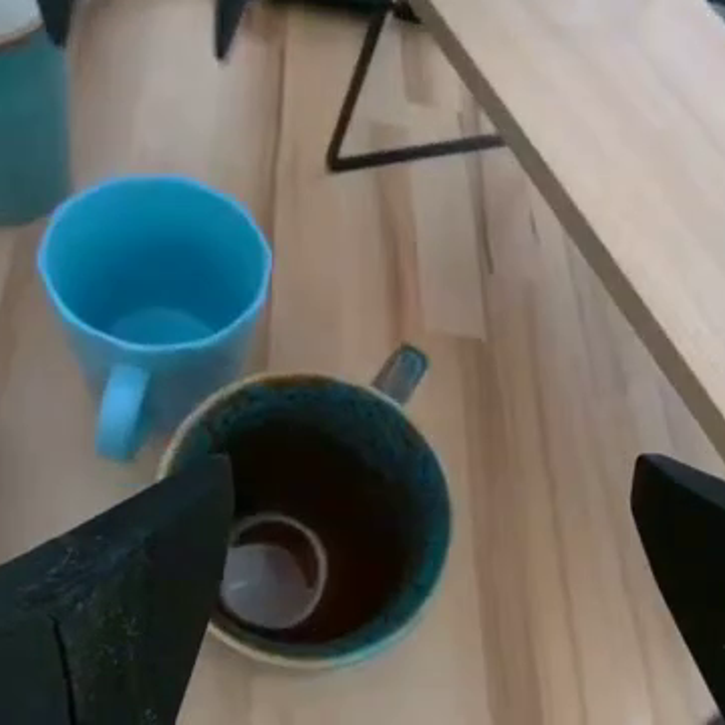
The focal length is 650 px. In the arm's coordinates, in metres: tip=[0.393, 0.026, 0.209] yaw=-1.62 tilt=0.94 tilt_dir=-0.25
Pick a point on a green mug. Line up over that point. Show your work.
Green mug: at (341, 516)
Going straight down, the gripper lands at: (273, 657)
Gap right in the image: about 0.021 m
Gap up in the image: about 0.054 m
Image right, in the arm's axes = (cos(yaw), sin(yaw)) = (cos(-1.62), sin(-1.62)) = (-0.049, -0.999)
Image up, in the arm's axes = (-sin(yaw), cos(yaw)) = (0.999, -0.049)
Move = gap right * image right + gap up * image up = 0.021 * (-0.049, -0.999) + 0.054 * (0.999, -0.049) = (0.053, -0.024) m
New position = tip + move = (0.393, 0.026) + (0.053, -0.024) = (0.446, 0.002) m
Distance to move = sqrt(0.053^2 + (-0.024)^2) = 0.058 m
Lined up already (within 0.02 m)? 0.058 >= 0.02, so no
